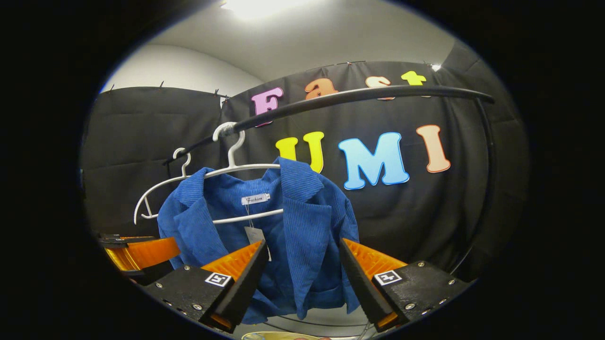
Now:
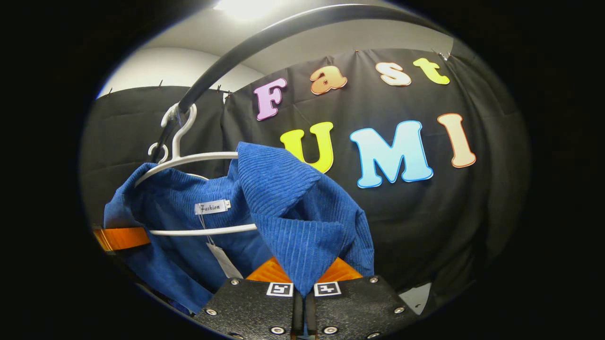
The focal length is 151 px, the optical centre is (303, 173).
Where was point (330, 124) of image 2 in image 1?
[321, 134]
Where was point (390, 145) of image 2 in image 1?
[373, 154]
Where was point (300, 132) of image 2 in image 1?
[294, 140]
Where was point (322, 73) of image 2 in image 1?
[316, 85]
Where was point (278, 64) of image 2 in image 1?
[274, 70]
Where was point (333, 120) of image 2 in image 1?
[324, 130]
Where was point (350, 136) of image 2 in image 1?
[338, 145]
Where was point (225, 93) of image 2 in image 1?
[222, 98]
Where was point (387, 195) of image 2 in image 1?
[370, 196]
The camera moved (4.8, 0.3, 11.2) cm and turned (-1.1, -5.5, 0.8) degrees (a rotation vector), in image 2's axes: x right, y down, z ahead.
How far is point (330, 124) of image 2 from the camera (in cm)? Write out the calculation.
Same point in image 1: (321, 134)
Lens distortion: too large to triangulate
Depth by eye ≈ 74.9 cm
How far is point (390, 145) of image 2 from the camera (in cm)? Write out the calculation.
Same point in image 1: (373, 154)
Lens distortion: too large to triangulate
Depth by eye ≈ 59.1 cm
